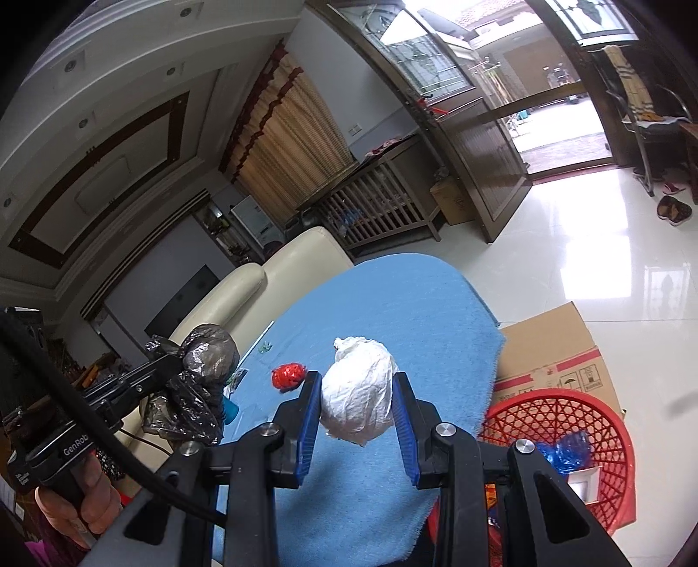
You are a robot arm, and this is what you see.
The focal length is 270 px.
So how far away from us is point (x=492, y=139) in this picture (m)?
1.51 metres.
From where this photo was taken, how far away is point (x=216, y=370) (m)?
0.17 metres.
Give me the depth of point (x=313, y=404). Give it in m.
0.10 metres.
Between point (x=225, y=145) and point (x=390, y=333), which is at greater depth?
Point (x=225, y=145).
